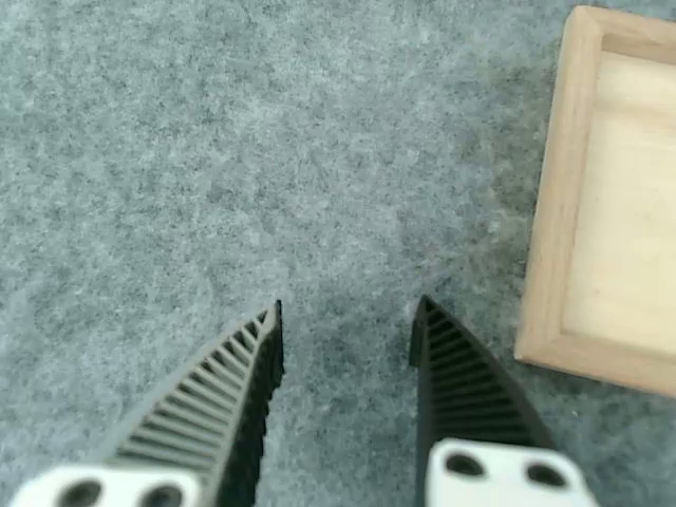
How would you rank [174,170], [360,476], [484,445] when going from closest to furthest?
[484,445] → [360,476] → [174,170]

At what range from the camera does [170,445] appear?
0.083 meters

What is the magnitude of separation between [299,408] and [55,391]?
2.94 inches

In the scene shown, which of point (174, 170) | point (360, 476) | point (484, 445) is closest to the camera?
point (484, 445)

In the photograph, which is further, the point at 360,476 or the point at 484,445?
the point at 360,476

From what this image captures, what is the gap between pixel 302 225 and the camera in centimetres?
15.6

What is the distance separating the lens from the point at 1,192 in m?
0.158

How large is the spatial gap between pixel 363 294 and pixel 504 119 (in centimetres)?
7.7

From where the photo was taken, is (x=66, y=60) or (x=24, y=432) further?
(x=66, y=60)

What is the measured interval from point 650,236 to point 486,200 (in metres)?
0.051

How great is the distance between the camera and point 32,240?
0.510 feet

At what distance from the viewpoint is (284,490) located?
0.139 meters

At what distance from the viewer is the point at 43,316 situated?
0.494 feet

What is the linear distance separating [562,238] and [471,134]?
4.5cm

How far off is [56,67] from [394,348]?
0.151 meters

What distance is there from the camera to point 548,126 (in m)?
0.161

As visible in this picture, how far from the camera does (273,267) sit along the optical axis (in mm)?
153

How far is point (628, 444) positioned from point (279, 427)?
4.08 inches

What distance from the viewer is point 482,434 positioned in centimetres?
8.4

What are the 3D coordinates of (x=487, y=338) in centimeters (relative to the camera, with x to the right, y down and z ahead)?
(4.6, 2.5, 14.7)

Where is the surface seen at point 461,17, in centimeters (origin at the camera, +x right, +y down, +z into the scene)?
(4.4, -8.5, 17.1)

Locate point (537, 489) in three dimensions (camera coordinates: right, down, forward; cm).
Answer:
(2.9, 3.4, 7.0)

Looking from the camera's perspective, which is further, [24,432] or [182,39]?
[182,39]
